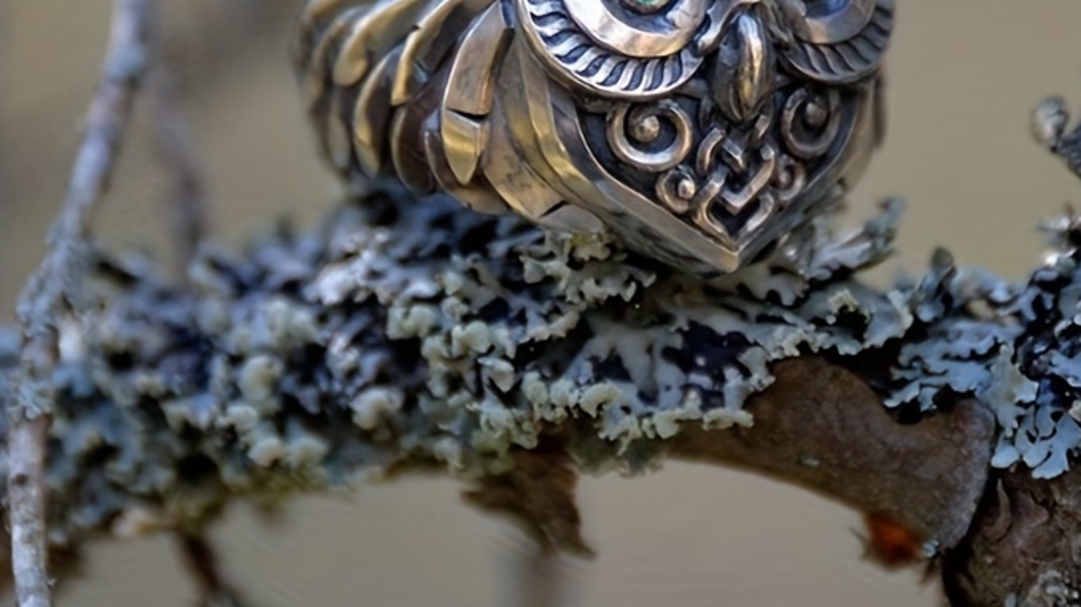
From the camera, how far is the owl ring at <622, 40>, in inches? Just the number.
4.6
